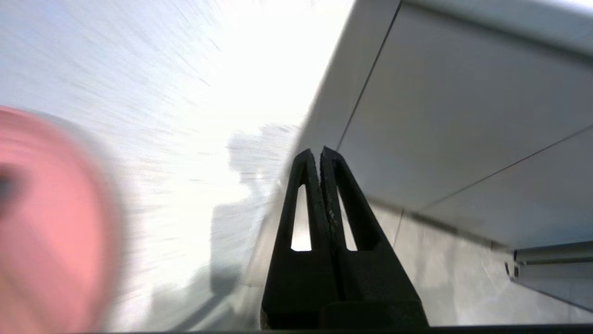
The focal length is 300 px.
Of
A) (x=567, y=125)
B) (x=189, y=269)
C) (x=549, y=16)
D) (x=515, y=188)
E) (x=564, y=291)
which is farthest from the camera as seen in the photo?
(x=564, y=291)

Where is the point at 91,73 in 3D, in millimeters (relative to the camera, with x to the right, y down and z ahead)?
(-155, -73, 228)

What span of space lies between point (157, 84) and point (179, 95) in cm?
2.0

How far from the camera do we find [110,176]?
203 mm

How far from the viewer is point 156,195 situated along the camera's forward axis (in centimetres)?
19.9

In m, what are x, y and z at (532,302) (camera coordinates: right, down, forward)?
(0.798, 0.444, 0.988)

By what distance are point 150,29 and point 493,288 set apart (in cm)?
121.3

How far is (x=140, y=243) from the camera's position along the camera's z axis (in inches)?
7.44

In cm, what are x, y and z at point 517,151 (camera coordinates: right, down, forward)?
(40.7, -3.2, 53.9)

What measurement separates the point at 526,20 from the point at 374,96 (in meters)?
0.260

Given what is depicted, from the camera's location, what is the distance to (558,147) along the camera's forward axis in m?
0.492

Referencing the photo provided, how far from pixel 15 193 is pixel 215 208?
0.125 meters

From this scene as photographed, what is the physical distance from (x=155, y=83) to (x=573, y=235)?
0.972 m

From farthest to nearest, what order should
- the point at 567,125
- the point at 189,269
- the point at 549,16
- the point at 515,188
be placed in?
the point at 515,188
the point at 567,125
the point at 549,16
the point at 189,269

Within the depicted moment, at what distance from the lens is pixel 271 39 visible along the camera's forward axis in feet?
0.805

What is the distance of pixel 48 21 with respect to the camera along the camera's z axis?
0.243 m

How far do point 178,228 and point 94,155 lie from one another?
0.081 m

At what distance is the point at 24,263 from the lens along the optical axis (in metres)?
0.177

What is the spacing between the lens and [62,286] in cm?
17.6

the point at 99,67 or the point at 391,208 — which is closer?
the point at 99,67

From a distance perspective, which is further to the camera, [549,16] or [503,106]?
[503,106]

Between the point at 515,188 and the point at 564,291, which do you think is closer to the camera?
the point at 515,188

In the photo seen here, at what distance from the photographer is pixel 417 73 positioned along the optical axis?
0.458 metres
